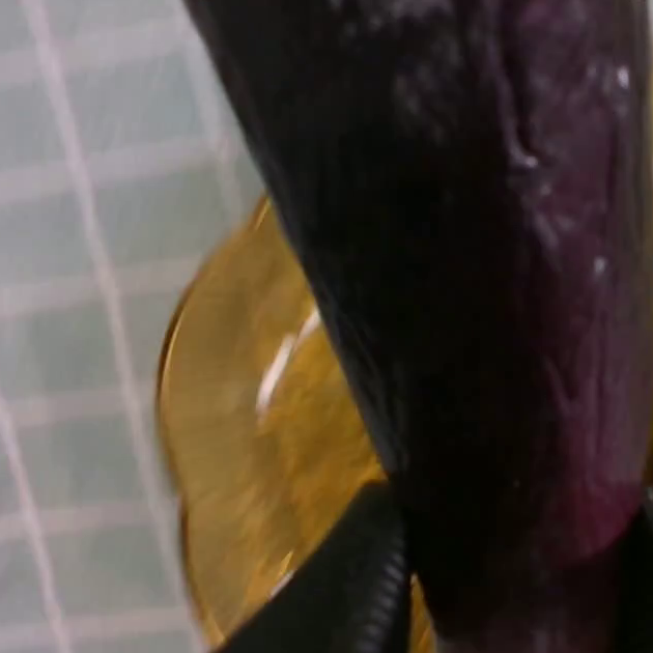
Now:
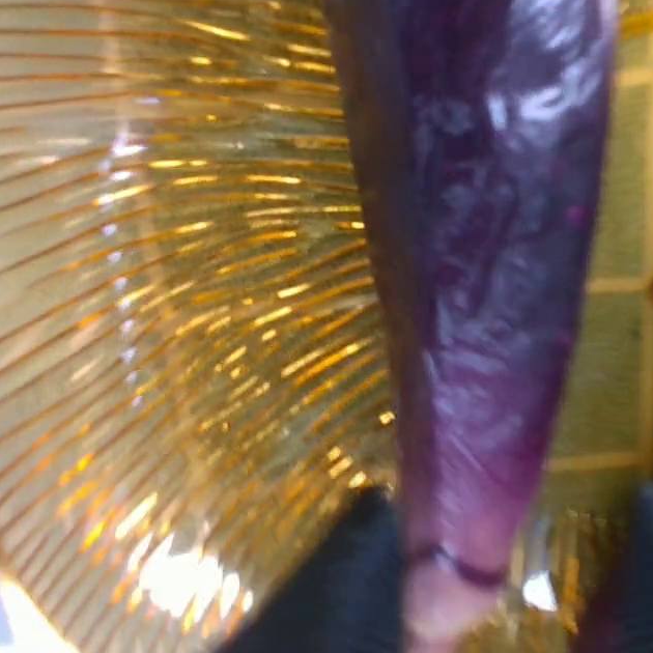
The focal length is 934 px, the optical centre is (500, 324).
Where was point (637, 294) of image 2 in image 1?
hidden
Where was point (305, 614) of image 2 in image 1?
on the gripper
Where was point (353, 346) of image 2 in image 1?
hidden
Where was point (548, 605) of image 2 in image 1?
out of view
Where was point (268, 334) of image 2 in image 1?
hidden
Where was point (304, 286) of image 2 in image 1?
hidden
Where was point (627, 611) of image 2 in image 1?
on the gripper
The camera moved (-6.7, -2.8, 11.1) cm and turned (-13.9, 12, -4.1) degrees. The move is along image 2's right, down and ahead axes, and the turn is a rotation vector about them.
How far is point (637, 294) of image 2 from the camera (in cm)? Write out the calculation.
In image 1: hidden, so can't triangulate
Depth ≈ 19.2 cm
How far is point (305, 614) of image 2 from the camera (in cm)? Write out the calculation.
In image 1: it moves with the camera, so can't triangulate
Depth ≈ 8.5 cm
